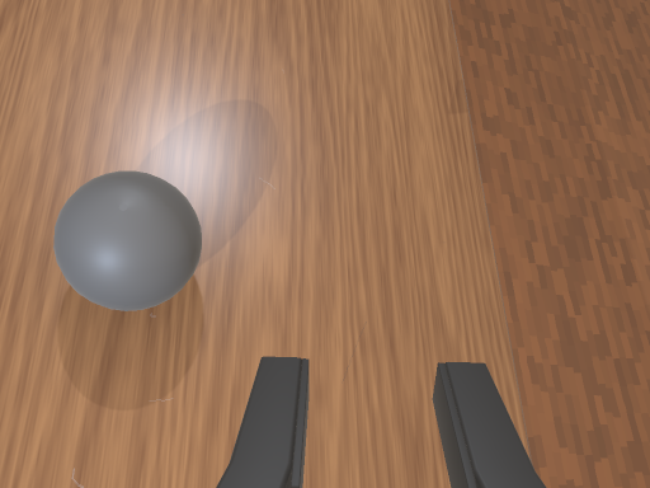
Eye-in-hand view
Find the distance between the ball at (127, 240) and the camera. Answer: It's roughly 194 millimetres from the lens.
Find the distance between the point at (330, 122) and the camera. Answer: It's roughly 306 millimetres from the lens.
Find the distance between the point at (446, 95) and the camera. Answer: It's roughly 335 millimetres from the lens.
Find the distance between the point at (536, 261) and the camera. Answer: It's roughly 1098 millimetres from the lens.
